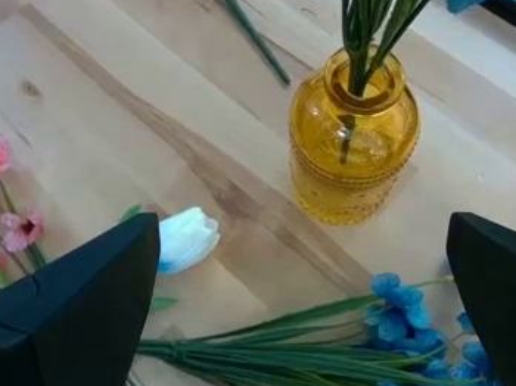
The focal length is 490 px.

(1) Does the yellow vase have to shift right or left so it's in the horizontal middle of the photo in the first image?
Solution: Left.
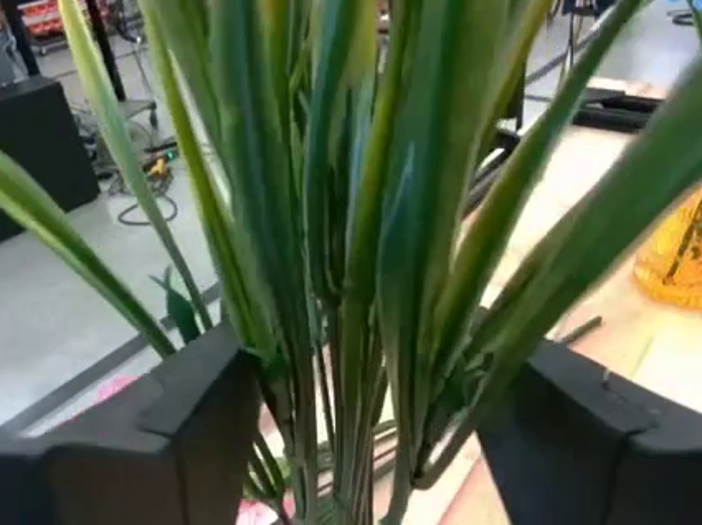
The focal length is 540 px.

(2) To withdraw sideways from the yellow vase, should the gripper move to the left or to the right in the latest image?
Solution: Left.
